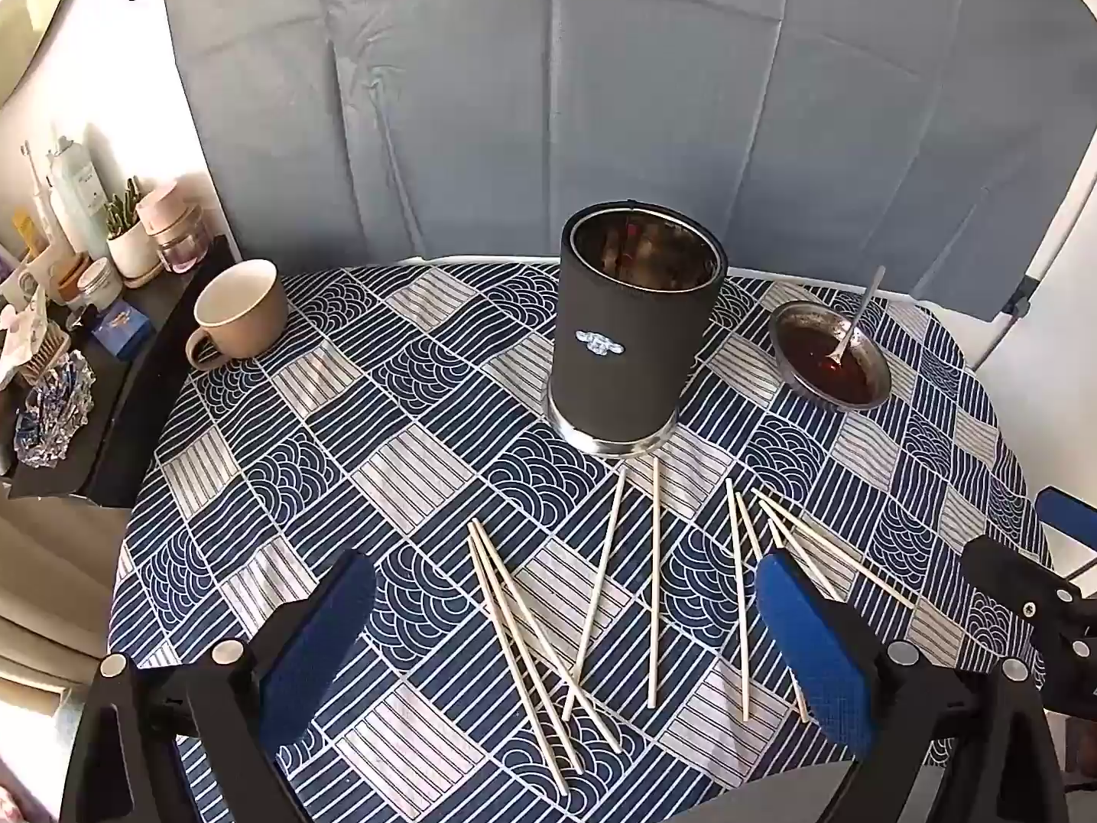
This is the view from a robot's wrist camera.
(1) Report the point-to-point distance between the grey-blue cushion at pixel (604, 76) and the blue-and-white patterned tablecloth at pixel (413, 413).
a: 341 millimetres
b: 645 millimetres
Solution: a
(2) Can I get the width of the tall black cylindrical holder?
a: 52 millimetres
b: 98 millimetres
c: 28 millimetres
Solution: b
(3) What's the range from the camera to the grey-blue cushion?
a: 215 millimetres
b: 332 millimetres
Solution: b
(4) Which one is more in the foreground, the tall black cylindrical holder or the blue-and-white patterned tablecloth?
a: the blue-and-white patterned tablecloth
b: the tall black cylindrical holder
Solution: b
